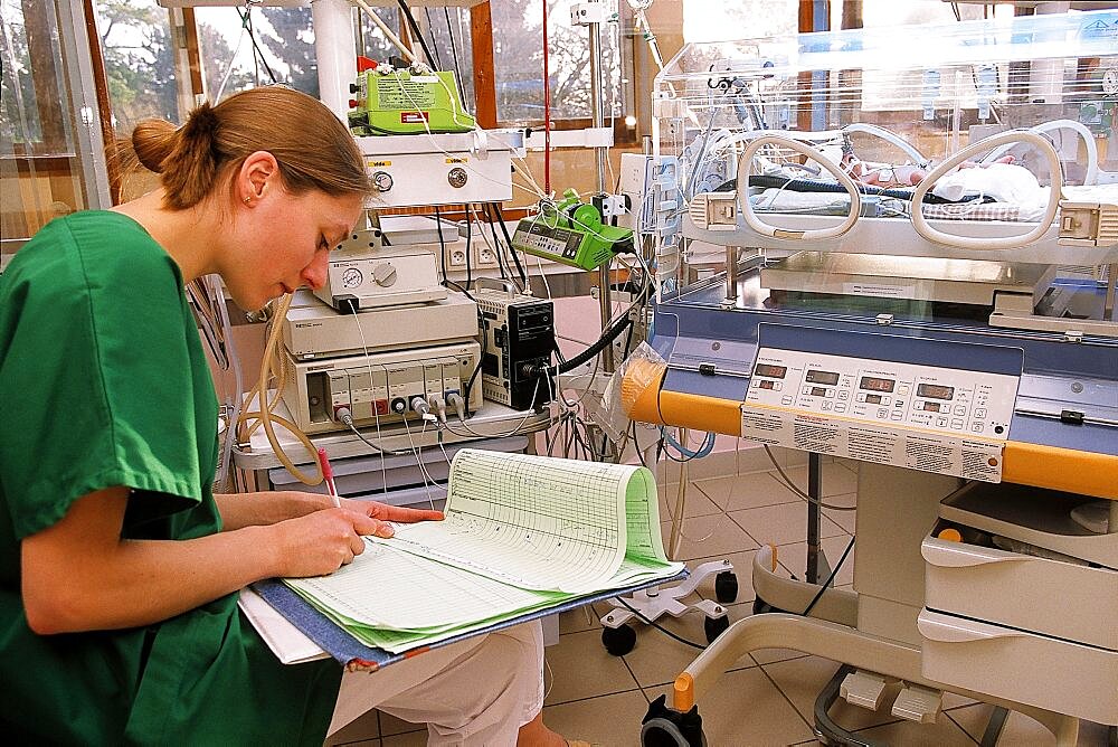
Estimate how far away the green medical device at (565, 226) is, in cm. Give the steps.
Edge pixels: (523, 218), (634, 251)
Real span ≈ 25.5 cm
Span in the image = √((634 - 523)² + (251 - 218)²) = 116 px
Focal length ≈ 1000 px
Distance from the camera = focal length × real span / span in the image = 1000 × 25.5 / 116 = 219.8 cm
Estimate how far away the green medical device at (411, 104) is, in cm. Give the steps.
Edge pixels: (348, 119), (474, 119)
Real span ≈ 25.4 cm
Span in the image = 474 - 348 = 126 px
Distance from the camera = focal length × real span / span in the image = 1000 × 25.4 / 126 = 201.6 cm
